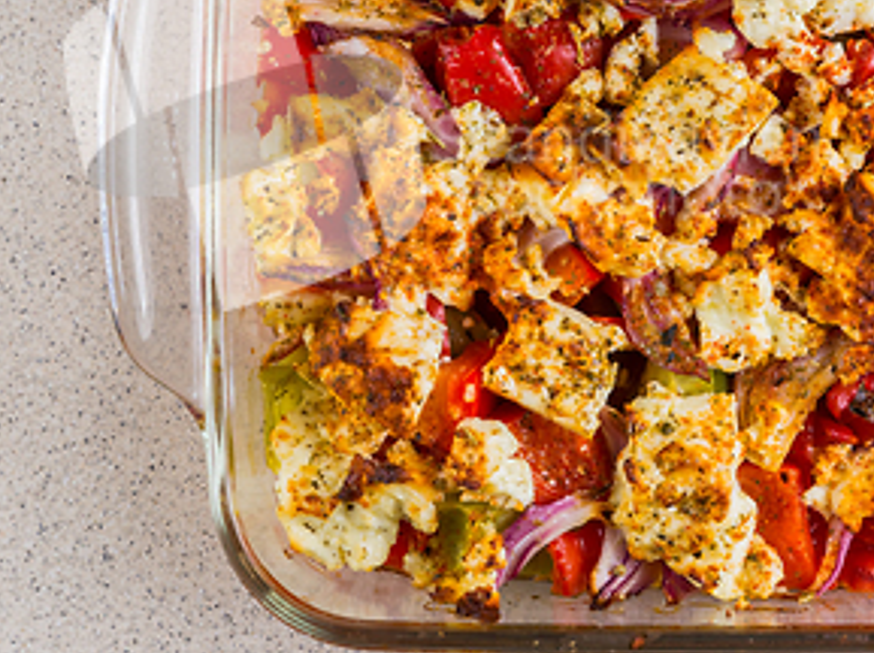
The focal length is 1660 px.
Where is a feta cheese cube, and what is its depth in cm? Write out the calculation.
Location: (691, 494)
Endpoints: (651, 394), (733, 597)
Apparent size = sqrt((733 - 651)**2 + (597 - 394)**2) = 219 px
Actual size ~ 4.5 cm
Distance from the camera = focal length * actual size / apparent size = 1660 * 4.5 / 219 = 34.1 cm
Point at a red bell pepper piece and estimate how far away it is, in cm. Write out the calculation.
Location: (781, 521)
Endpoints: (754, 464), (808, 584)
Apparent size = sqrt((808 - 754)**2 + (584 - 464)**2) = 132 px
Actual size ~ 2.8 cm
Distance from the camera = focal length * actual size / apparent size = 1660 * 2.8 / 132 = 35.2 cm
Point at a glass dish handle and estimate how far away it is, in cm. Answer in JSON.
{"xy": [158, 137], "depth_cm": 38.3}
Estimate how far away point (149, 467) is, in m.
0.41
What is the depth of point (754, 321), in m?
0.34
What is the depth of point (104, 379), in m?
0.41
